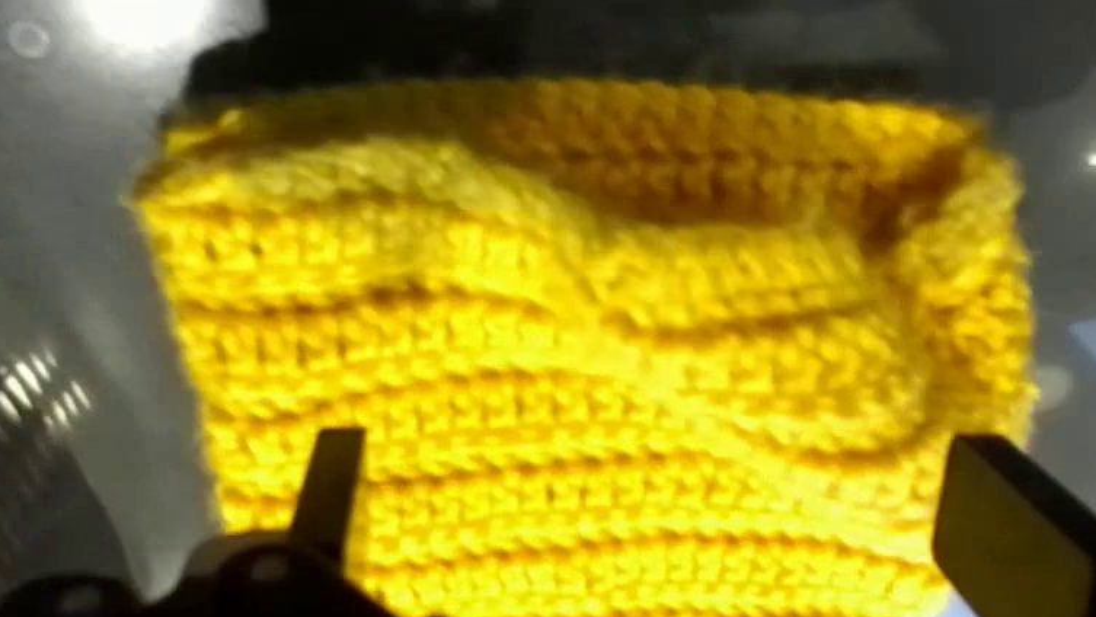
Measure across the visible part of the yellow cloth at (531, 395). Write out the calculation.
Real span: about 15.2 cm
Opposite edges: (200, 395), (1029, 395)
Span in pixels = 1029 - 200 = 829 px
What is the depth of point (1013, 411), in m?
0.20
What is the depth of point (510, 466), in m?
0.21
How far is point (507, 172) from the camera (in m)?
0.17
